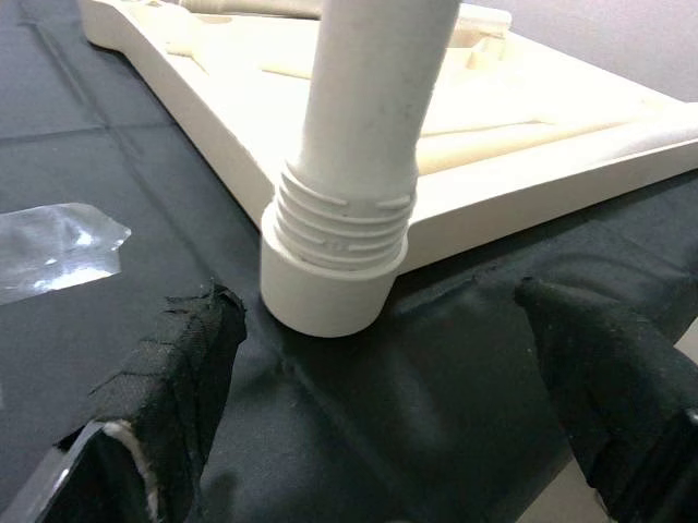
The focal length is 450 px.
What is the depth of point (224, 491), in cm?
12.7
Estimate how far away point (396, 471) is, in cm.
14.3
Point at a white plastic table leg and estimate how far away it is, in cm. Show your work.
Location: (339, 256)
Opposite edges: (300, 149), (417, 175)
Apparent span = sqrt((417 - 300)^2 + (175 - 149)^2) = 120 px
Physical span ≈ 3.5 cm
Depth = focal length * physical span / apparent span = 450 * 3.5 / 120 = 13.1 cm
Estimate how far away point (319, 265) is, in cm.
14.5
